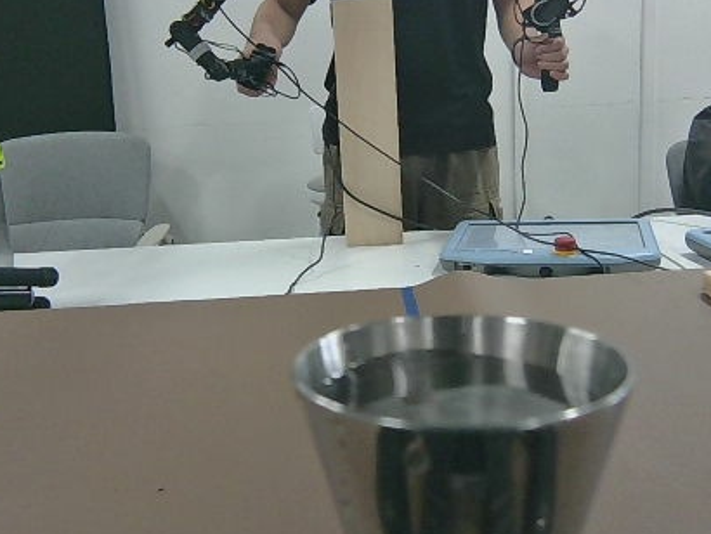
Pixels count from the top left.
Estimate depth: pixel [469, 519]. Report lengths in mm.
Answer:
200 millimetres
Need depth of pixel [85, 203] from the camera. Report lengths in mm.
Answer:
2312 millimetres
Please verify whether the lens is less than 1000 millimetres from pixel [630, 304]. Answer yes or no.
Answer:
Yes
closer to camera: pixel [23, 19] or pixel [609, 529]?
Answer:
Pixel [609, 529]
